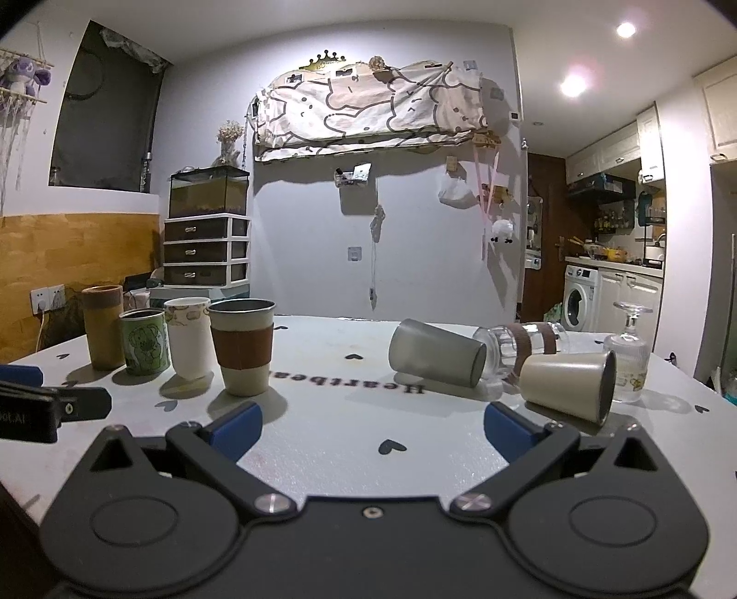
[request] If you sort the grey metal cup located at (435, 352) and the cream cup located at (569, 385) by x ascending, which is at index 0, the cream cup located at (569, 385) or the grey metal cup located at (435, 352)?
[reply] the grey metal cup
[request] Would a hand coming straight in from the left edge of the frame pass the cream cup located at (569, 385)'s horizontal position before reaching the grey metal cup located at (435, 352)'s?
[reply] no
